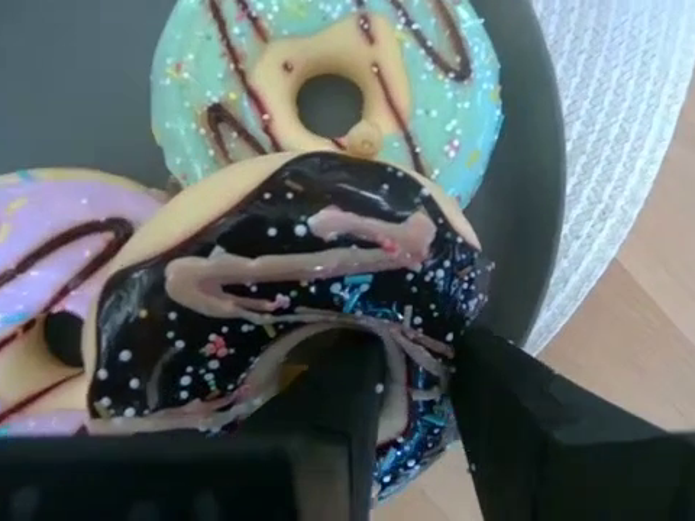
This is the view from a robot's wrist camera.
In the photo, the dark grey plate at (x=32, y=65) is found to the left of the gripper.
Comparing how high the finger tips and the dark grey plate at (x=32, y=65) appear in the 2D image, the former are lower.
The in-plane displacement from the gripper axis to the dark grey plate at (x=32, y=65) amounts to 10.6 cm to the left and 6.2 cm up.
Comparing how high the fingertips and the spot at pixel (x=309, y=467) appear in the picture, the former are higher.
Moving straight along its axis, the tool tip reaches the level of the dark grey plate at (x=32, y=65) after 4.3 cm.
